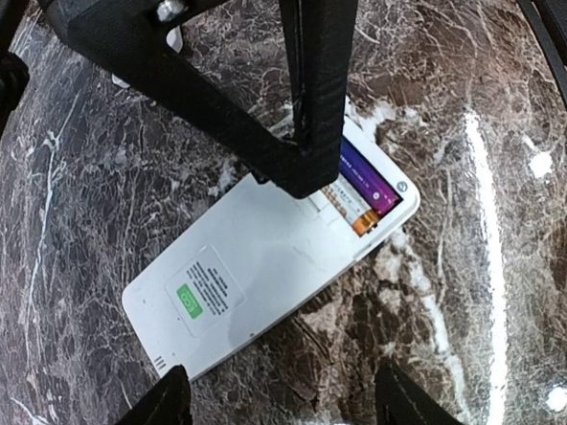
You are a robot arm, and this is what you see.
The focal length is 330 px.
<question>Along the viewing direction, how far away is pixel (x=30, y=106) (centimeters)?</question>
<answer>The depth is 25.2 centimeters.</answer>
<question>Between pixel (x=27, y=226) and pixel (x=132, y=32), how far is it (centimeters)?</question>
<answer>Around 25.2 centimeters, point to point.</answer>
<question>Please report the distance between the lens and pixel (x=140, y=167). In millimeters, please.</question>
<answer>Roughly 177 millimeters.</answer>
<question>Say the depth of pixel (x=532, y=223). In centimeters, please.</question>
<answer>The camera is 10.8 centimeters from pixel (x=532, y=223).</answer>
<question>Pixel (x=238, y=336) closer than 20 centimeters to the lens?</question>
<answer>Yes</answer>
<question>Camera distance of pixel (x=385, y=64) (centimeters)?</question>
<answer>14.0 centimeters, roughly.</answer>
